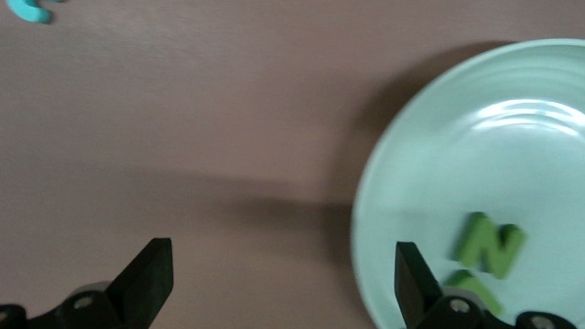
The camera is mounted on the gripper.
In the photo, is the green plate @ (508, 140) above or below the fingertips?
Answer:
above
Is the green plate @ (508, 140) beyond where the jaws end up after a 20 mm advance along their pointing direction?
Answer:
yes
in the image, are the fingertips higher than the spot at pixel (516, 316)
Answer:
yes
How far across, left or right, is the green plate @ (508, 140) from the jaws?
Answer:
0.121 m right
